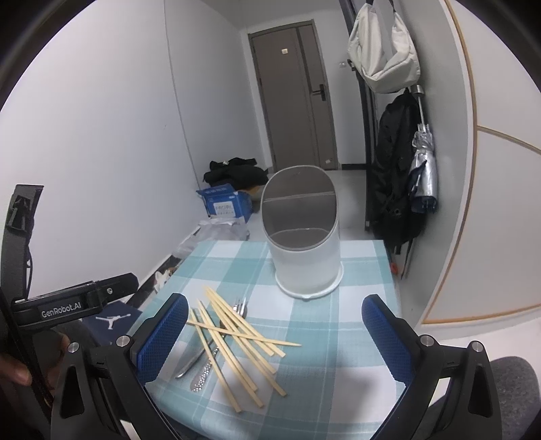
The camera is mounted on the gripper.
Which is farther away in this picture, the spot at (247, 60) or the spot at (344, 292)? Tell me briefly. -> the spot at (247, 60)
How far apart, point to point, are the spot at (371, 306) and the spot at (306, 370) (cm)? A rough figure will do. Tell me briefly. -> ~13 cm
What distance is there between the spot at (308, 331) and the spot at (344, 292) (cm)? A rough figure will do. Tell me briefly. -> About 7 cm apart.
